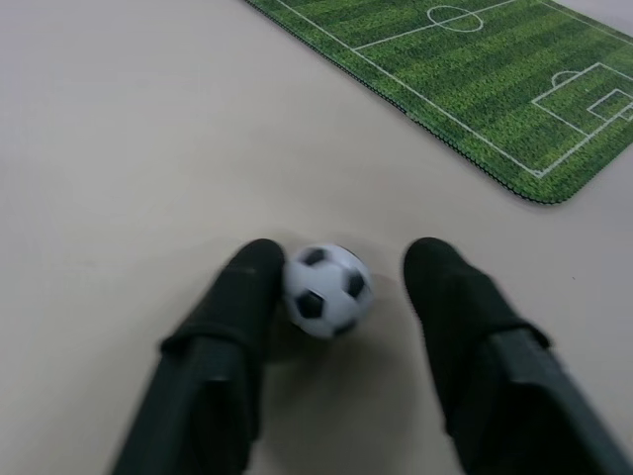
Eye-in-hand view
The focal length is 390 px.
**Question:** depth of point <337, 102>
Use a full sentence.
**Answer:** The distance from the camera to point <337, 102> is 16.7 cm.

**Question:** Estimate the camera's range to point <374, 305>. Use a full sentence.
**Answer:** Point <374, 305> sits 10.1 cm from the camera.

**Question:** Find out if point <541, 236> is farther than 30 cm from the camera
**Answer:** no

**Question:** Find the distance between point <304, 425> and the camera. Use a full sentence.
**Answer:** Relative to the camera, point <304, 425> sits at a depth of 8.5 cm.

